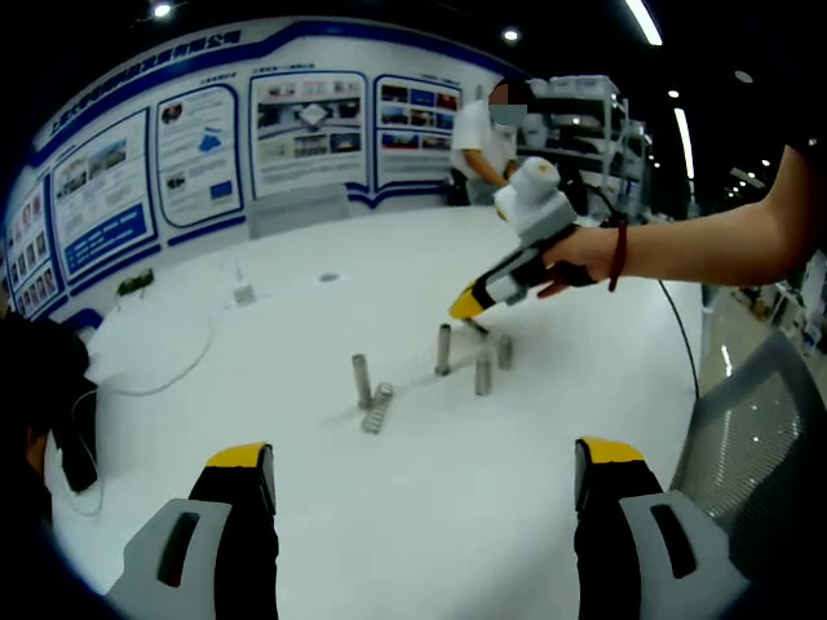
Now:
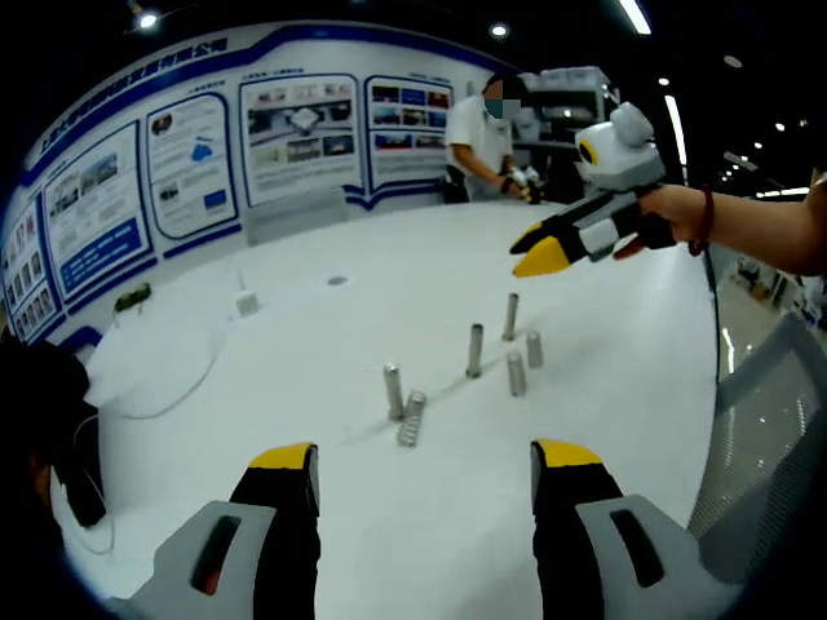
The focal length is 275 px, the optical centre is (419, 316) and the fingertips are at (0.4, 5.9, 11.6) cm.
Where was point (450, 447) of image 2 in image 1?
[415, 437]
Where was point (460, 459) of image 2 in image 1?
[419, 448]
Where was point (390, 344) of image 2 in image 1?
[368, 339]
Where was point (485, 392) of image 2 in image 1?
[451, 388]
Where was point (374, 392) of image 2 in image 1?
[346, 382]
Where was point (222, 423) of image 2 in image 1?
[210, 404]
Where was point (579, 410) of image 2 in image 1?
[543, 412]
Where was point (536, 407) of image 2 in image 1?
[502, 406]
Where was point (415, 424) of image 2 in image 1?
[381, 413]
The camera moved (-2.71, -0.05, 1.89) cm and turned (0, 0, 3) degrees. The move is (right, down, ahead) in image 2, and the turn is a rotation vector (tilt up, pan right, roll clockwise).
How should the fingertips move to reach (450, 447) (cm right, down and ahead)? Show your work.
Same point in image 1: (415, 437)
Lens distortion: too large to triangulate
Depth ~ 20.0 cm
Right of the camera ~ 2.5 cm
Down from the camera ~ 10.4 cm
From the fingertips = (right, down, depth) - fingertips = (2.5, 10.4, 20.0) - (0.4, 5.9, 11.6) = (2.1, 4.5, 8.4) cm
Would closing now pinch that exact spot? no
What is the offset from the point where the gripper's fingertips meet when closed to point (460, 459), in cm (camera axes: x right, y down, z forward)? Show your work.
Same point in image 1: (419, 448)
Lens distortion: too large to triangulate
Depth ~ 18.9 cm
Right of the camera ~ 3.2 cm
Down from the camera ~ 10.9 cm
From the fingertips = (right, down, depth) - fingertips = (3.2, 10.9, 18.9) - (0.4, 5.9, 11.6) = (2.8, 5.0, 7.3) cm
Would closing now pinch that exact spot? no
